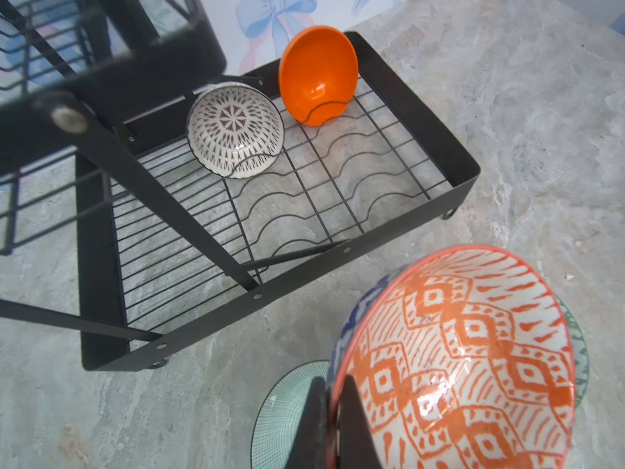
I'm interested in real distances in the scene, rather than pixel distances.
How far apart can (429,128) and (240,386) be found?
0.34 meters

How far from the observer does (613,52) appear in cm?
38.2

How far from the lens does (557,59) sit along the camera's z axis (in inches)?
15.49

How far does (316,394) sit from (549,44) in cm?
61.0

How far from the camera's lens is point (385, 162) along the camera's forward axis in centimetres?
36.2

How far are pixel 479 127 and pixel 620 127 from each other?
0.18m

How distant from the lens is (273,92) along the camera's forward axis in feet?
1.32

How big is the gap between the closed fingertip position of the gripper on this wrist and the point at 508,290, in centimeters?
9.3

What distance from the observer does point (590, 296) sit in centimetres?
25.4

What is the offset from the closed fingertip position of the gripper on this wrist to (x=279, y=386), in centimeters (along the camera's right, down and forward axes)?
(-3.3, 6.5, 12.6)

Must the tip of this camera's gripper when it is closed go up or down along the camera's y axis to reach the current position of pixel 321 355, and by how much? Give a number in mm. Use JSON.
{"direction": "down", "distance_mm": 67}

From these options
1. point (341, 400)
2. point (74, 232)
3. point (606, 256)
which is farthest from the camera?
point (74, 232)

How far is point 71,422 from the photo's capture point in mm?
290

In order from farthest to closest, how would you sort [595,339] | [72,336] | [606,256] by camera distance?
[72,336]
[606,256]
[595,339]

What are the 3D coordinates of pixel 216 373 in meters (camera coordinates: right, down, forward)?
(-0.101, 0.139, 0.286)

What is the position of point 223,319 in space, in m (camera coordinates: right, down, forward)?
(-0.085, 0.077, 0.261)

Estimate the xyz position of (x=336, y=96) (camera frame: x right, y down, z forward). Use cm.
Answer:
(3.7, -18.8, 38.6)

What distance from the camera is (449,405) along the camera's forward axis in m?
0.13

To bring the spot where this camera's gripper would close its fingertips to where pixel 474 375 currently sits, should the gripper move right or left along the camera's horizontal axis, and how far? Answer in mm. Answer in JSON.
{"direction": "right", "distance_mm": 80}

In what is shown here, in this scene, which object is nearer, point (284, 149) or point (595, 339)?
point (595, 339)

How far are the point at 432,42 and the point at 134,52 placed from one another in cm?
52.2

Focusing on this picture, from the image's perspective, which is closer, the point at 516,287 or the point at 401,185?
the point at 516,287

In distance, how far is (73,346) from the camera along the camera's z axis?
1.065 ft

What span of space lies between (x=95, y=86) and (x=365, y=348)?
0.14m

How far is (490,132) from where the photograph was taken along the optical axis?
0.36 meters

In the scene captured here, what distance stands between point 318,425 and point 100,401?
34.0 cm

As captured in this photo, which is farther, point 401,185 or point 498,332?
point 401,185
